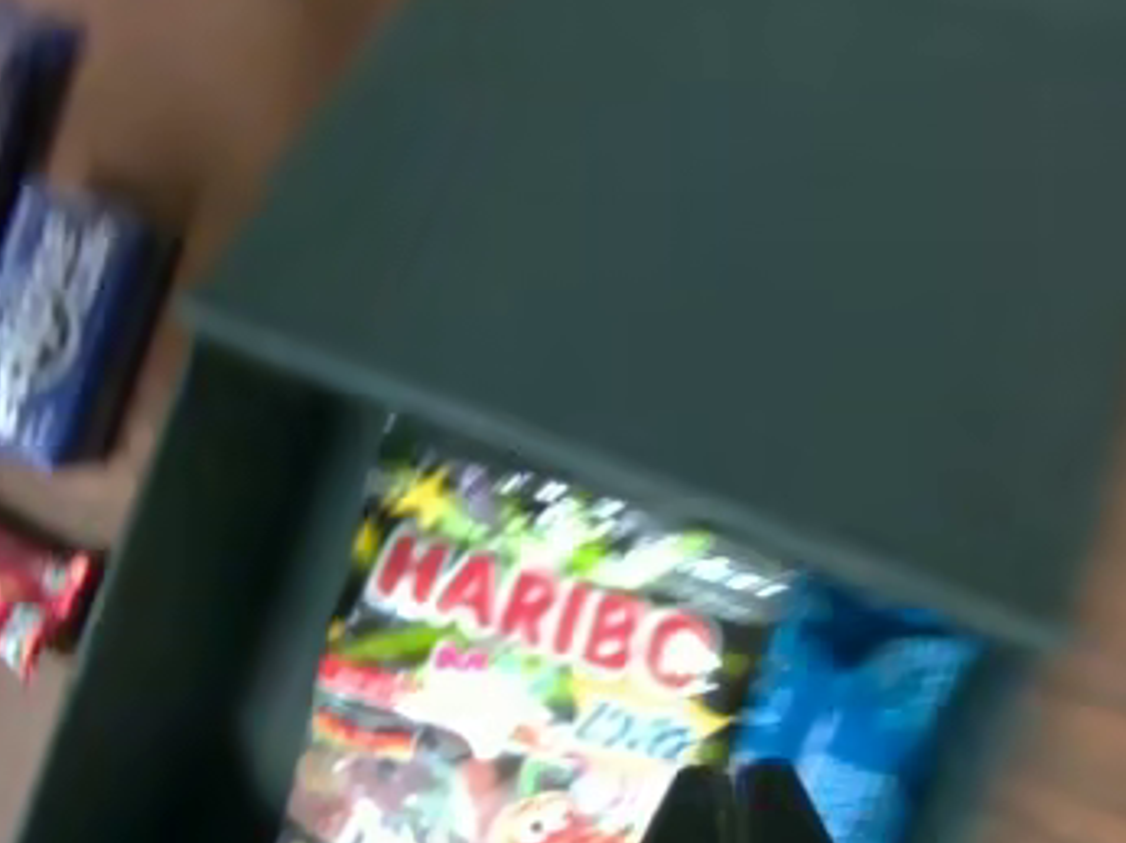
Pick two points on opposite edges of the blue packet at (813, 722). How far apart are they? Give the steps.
Physical size ≈ 4.8 cm
Opposite edges: (748, 695), (931, 772)
Size in pixels = √((931 − 748)² + (772 − 695)²) = 199 px
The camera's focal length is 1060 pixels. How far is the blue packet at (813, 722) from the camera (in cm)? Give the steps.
Distance from the camera = focal length × physical size ÷ size in pixels = 1060 × 4.8 ÷ 199 = 25.6 cm
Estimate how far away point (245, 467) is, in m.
0.269
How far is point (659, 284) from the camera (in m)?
0.248
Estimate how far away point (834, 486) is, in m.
0.230
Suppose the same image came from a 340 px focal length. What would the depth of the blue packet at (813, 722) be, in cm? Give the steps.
Distance from the camera = focal length × physical size ÷ size in pixels = 340 × 4.8 ÷ 199 = 8.2 cm
